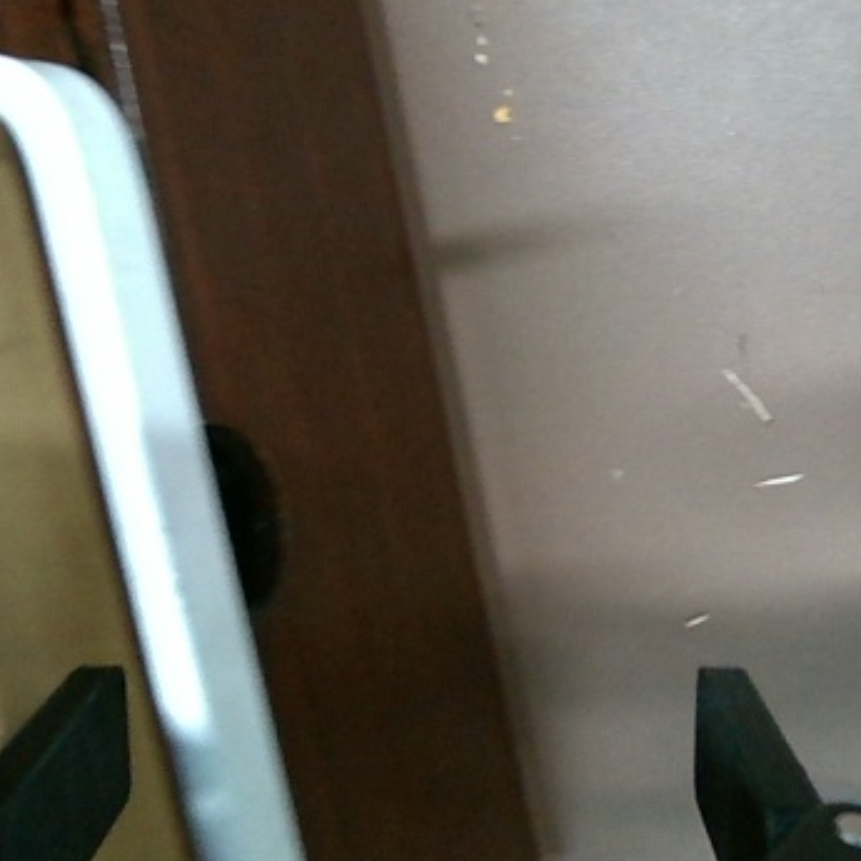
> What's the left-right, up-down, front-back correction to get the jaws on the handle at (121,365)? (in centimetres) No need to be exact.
4 cm to the left, 6 cm up and 3 cm back
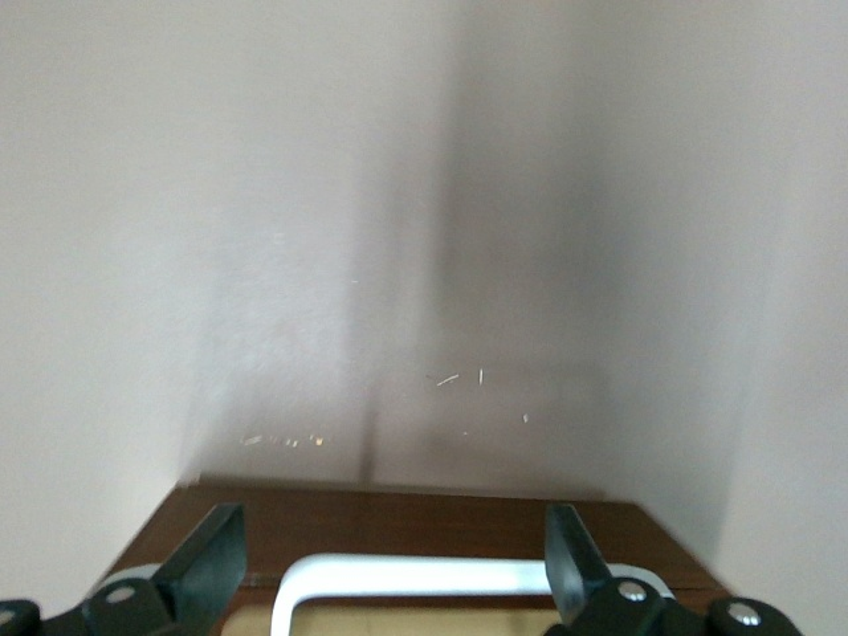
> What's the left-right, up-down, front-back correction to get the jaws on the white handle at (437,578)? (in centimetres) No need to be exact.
1 cm to the right, 6 cm down and 6 cm forward
